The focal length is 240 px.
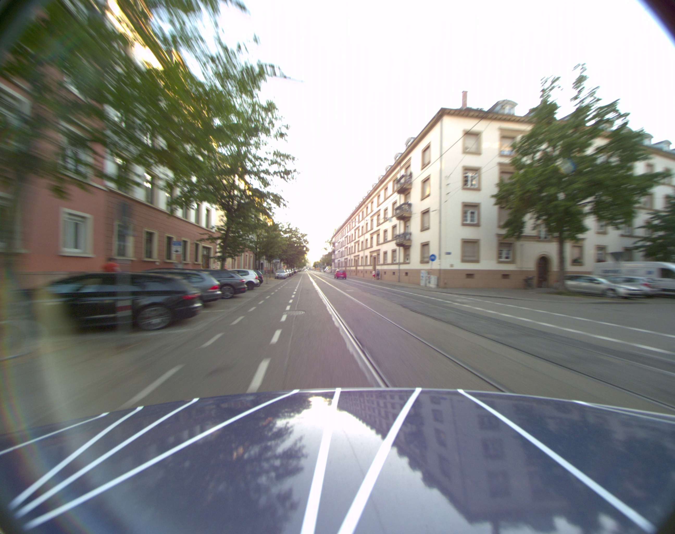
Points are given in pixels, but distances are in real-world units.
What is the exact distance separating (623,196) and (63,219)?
89.4 feet

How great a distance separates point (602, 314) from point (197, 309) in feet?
49.6

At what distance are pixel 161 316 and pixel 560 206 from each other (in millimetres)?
19127

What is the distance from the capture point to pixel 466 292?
1773 centimetres

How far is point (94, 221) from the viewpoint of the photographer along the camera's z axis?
1090 cm

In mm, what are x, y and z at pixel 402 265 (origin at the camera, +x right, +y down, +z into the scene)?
(7714, -506, 28479)

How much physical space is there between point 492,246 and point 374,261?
2148cm

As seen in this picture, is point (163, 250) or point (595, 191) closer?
point (595, 191)

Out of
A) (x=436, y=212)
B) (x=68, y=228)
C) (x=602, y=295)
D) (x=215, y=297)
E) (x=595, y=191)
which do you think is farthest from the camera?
(x=436, y=212)

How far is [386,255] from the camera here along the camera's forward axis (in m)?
35.1

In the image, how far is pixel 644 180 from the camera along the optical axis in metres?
14.2

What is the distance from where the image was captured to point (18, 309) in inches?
155

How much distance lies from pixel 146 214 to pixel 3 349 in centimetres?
1301

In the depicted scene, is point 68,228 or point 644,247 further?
point 644,247

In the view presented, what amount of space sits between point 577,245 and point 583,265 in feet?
6.45

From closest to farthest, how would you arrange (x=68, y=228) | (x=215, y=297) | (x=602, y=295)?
(x=215, y=297), (x=68, y=228), (x=602, y=295)

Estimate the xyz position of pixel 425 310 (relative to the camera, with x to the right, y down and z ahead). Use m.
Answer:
(3.59, 1.68, 9.84)

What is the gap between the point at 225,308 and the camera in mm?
9991

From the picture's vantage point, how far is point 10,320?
3.87 meters

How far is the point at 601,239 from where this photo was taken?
23486mm

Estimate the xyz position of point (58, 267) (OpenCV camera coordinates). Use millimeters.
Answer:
(-11083, -93, 9364)

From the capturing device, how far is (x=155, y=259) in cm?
1525

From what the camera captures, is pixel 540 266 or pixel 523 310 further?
pixel 540 266
